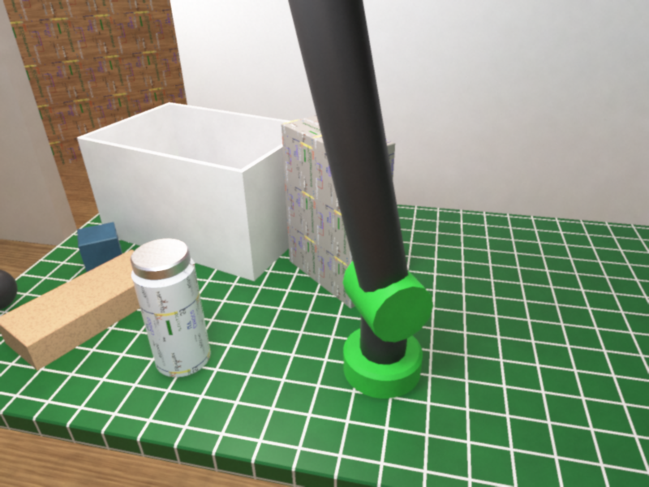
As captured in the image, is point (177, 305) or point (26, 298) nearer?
point (177, 305)

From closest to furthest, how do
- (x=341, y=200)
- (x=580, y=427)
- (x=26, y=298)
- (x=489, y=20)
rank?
(x=341, y=200), (x=580, y=427), (x=26, y=298), (x=489, y=20)

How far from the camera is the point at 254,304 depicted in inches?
26.29

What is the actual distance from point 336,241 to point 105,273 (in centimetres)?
31.5

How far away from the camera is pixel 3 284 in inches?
25.37

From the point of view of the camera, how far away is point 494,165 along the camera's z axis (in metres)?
1.121

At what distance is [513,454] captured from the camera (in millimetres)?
471

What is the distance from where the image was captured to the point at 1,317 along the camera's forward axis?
1.946 feet

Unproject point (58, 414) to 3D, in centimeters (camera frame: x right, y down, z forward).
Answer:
(-27.9, 17.9, 51.8)

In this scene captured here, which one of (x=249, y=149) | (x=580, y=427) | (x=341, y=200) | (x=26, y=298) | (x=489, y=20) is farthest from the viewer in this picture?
(x=489, y=20)

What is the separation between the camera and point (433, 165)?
1153 mm

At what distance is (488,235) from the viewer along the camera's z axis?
2.659 ft

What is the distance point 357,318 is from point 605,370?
29.1cm

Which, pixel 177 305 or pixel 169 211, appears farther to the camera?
pixel 169 211

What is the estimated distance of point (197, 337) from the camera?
0.541 metres

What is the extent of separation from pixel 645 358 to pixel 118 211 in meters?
0.751

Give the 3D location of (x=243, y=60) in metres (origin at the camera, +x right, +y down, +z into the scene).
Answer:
(-0.183, -0.414, 1.119)

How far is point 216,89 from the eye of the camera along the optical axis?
1170mm

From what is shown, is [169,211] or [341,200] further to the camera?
[169,211]

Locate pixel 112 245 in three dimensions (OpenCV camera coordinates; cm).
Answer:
(-31.1, 0.3, 72.4)

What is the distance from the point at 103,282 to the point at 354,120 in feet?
1.462

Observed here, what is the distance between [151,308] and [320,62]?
0.994 feet

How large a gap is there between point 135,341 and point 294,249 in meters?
0.250
